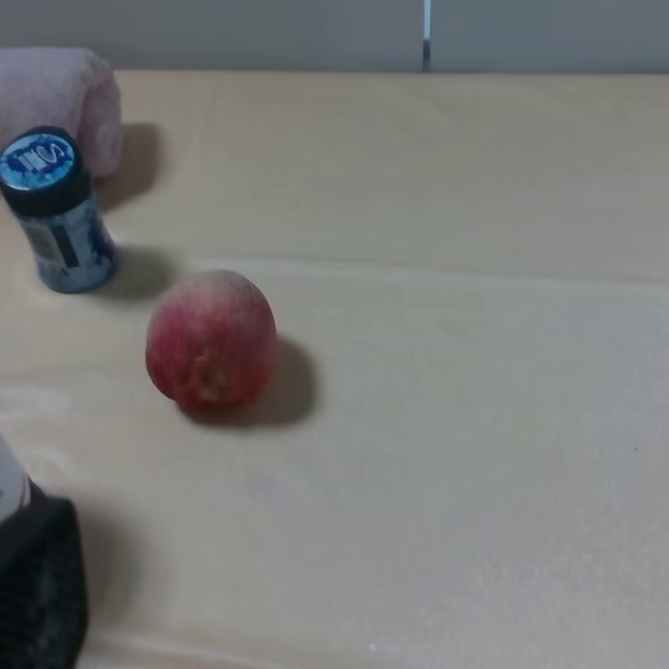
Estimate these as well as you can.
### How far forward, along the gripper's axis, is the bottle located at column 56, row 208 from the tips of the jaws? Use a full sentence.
In the pointing direction, the distance still to close between the jaws and the bottle located at column 56, row 208 is 0.362 m.

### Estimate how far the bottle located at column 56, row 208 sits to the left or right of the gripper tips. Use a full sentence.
For the fingers to line up with the bottle located at column 56, row 208, the hand should shift 0.179 m left.

